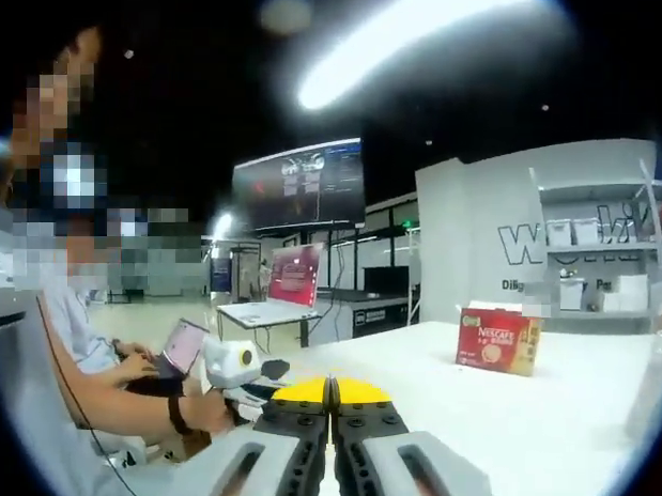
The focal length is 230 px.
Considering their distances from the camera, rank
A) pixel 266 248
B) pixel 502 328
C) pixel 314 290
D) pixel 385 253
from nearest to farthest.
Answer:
pixel 502 328
pixel 314 290
pixel 385 253
pixel 266 248

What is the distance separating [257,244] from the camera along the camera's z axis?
545.4 centimetres

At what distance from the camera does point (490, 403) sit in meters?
0.280

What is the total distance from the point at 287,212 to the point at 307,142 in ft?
7.054

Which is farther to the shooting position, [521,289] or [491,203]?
[491,203]

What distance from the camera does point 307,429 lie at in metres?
0.056

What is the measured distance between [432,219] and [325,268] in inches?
132.17

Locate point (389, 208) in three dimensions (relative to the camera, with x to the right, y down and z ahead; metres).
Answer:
(1.138, -0.773, 4.259)

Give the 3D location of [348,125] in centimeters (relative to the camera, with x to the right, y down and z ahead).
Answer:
(18.9, -139.2, 228.0)

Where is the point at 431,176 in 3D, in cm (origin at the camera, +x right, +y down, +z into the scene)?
(137.5, -101.1, 279.9)

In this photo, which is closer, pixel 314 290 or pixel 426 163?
pixel 314 290

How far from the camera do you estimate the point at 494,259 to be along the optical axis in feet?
7.195

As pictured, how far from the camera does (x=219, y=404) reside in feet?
0.766

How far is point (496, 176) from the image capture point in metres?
2.186

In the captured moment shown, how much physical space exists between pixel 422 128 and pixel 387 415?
2.722m

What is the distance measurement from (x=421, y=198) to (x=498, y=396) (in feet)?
9.671

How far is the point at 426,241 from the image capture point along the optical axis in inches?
110.30

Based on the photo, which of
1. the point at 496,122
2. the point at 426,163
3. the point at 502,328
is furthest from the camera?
the point at 426,163

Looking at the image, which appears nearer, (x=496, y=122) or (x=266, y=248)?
(x=496, y=122)

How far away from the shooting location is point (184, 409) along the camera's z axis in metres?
0.218

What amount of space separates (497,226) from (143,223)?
6.024 m

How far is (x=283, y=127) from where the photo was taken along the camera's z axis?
230.8cm

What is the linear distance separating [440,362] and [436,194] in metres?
2.652
